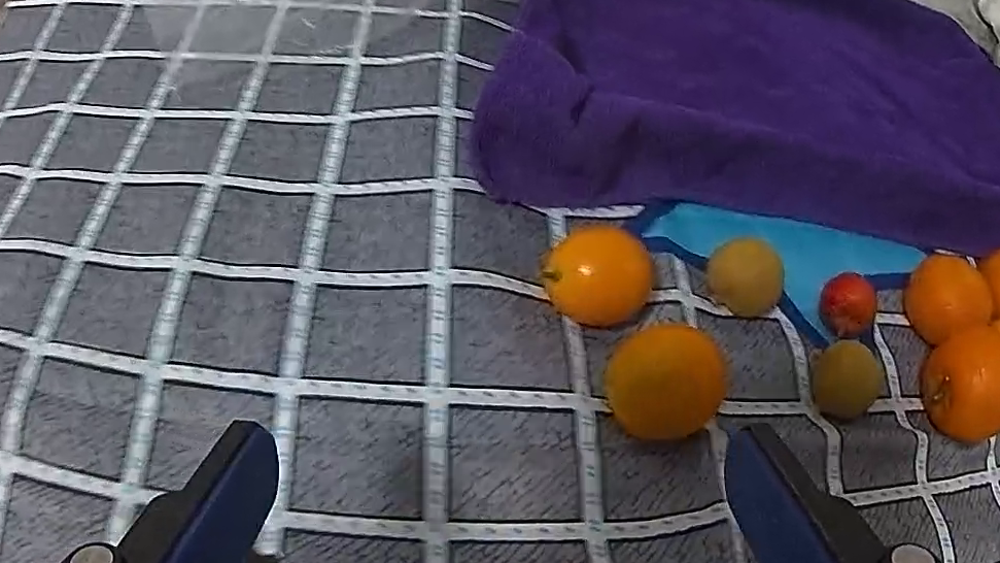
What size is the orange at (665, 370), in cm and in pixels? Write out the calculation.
Physical size ≈ 3.3 cm
Edge pixels: (665, 322), (665, 439)
Size in pixels = 439 - 322 = 117 px
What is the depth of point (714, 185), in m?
0.23
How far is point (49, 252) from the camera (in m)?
0.18
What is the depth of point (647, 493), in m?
0.16
